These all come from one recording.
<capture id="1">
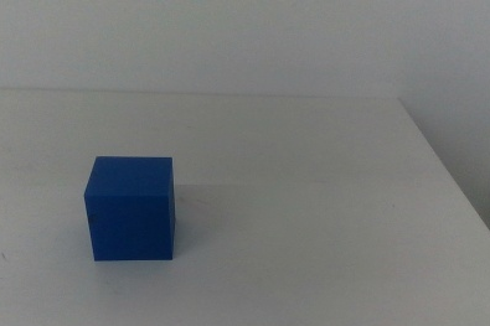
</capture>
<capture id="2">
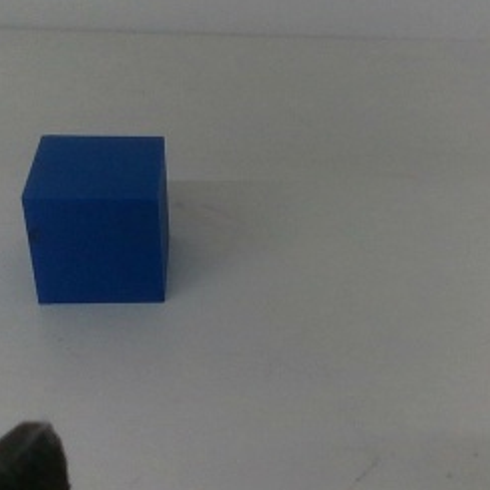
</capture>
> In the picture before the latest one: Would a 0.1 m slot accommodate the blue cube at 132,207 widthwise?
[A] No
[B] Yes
B
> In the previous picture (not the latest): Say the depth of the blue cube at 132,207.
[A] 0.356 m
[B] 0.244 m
A
